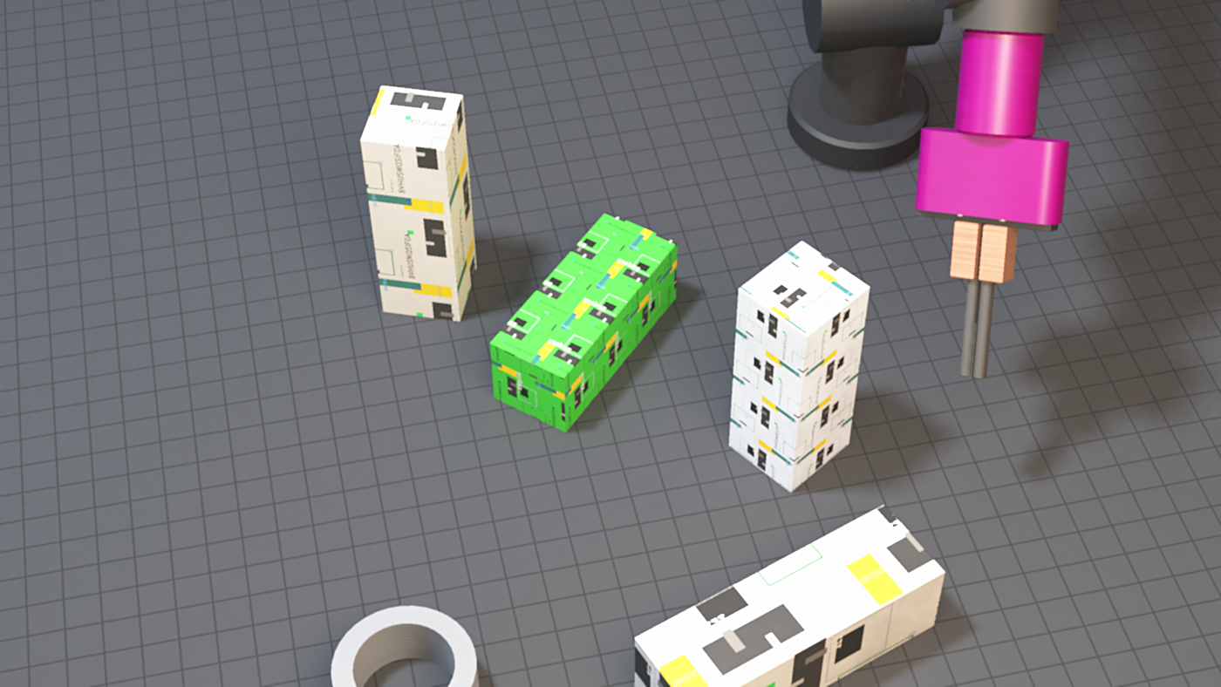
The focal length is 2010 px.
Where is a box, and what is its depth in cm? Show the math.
Position in the image: (796, 364)
Edges: (735, 358), (857, 374)
Size in the image = √((857 − 735)² + (374 − 358)²) = 123 px
Actual size ≈ 10.1 cm
Depth = focal length × actual size / size in the image = 2010 × 10.1 / 123 = 165.0 cm
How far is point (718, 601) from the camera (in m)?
1.493
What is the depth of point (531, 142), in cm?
193.3
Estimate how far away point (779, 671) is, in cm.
146.6
